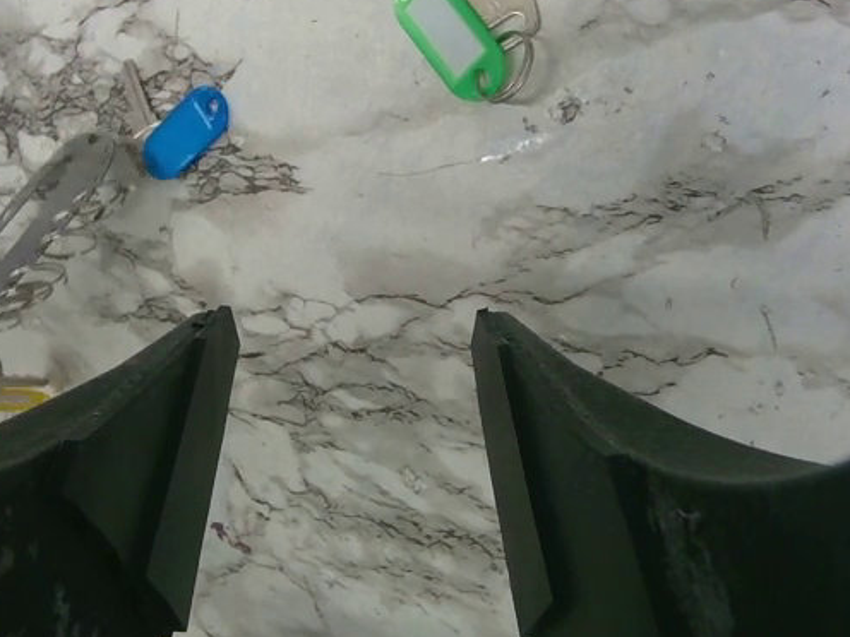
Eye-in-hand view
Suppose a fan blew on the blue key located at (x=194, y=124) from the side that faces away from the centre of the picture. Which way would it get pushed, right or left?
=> right
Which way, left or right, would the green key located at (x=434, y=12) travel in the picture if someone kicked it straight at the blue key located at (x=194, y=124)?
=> left
